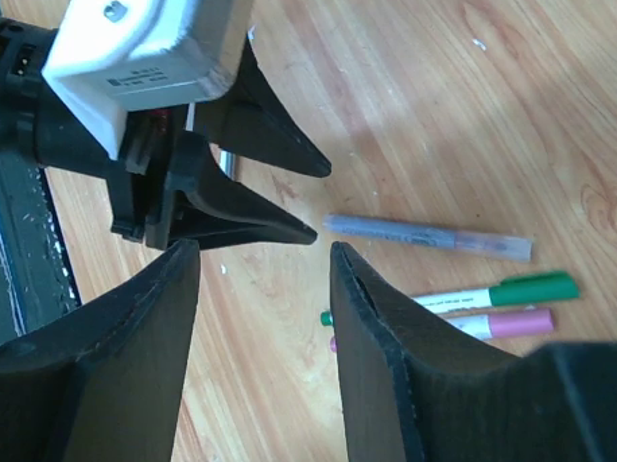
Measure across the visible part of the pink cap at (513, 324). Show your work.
Actual size ≈ 3.0 cm
Endpoints: (491, 327), (552, 319)
Size in pixels = √((552 - 491)² + (327 - 319)²) = 62 px
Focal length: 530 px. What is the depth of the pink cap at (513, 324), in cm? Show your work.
Distance from the camera = focal length · actual size / size in pixels = 530 · 3.0 / 62 = 25.6 cm
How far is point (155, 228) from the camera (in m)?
0.23
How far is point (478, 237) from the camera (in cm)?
28.4
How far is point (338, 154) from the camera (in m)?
0.34
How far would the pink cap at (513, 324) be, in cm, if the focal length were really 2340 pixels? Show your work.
Distance from the camera = focal length · actual size / size in pixels = 2340 · 3.0 / 62 = 113.2 cm
